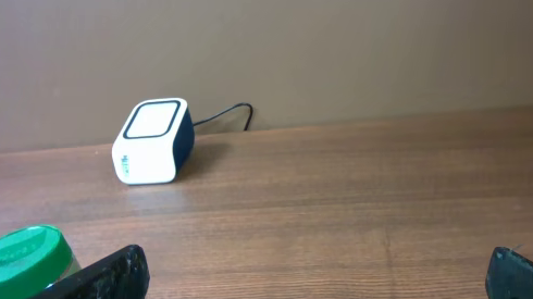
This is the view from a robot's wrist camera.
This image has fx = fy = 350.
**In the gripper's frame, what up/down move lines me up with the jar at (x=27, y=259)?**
It's 118 mm down in the gripper's frame.

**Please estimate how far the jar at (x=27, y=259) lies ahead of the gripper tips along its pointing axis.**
Still 121 mm.

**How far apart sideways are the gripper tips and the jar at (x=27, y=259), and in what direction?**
My estimate is 212 mm to the left.

